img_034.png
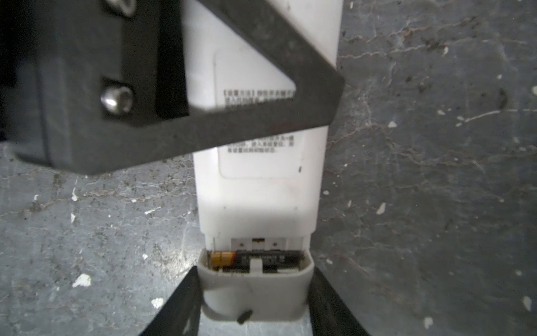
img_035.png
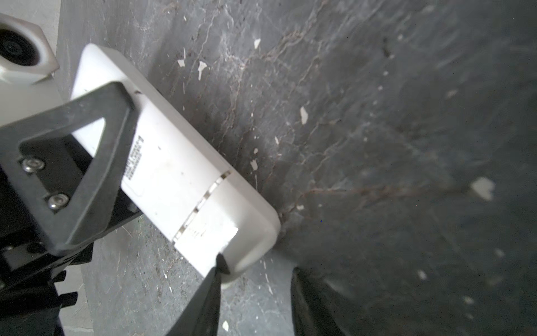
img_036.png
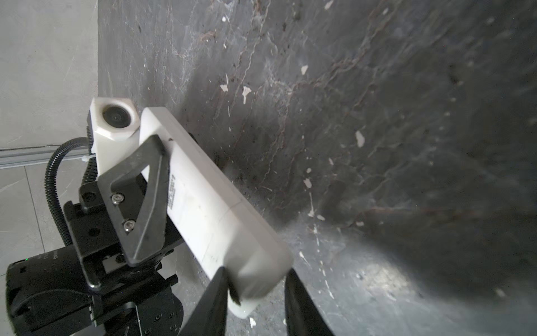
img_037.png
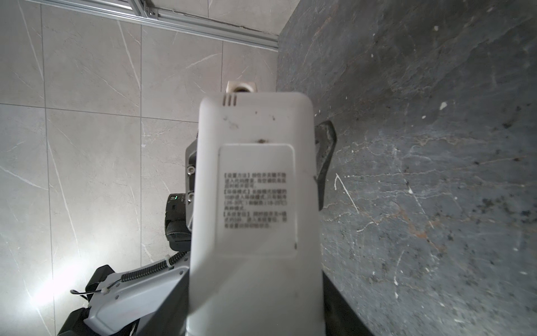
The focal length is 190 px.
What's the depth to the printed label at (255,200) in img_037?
8.0 centimetres
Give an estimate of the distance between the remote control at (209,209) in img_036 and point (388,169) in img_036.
8.6 centimetres
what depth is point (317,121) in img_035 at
8.3 centimetres
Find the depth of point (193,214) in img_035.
9.0 centimetres
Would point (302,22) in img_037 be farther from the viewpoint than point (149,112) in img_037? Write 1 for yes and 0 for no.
0
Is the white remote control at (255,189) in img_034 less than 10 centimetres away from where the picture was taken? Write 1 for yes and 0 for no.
1
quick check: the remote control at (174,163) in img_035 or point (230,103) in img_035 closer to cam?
the remote control at (174,163) in img_035
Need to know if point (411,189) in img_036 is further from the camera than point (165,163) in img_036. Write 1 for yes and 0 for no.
0
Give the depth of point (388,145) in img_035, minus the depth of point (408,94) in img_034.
-3.9 centimetres
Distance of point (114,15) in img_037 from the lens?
55.6 centimetres
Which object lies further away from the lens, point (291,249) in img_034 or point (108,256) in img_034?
point (108,256) in img_034
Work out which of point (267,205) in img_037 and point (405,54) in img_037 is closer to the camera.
point (267,205) in img_037
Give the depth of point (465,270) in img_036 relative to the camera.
7.3 centimetres
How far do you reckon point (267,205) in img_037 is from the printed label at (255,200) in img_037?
0.5 centimetres
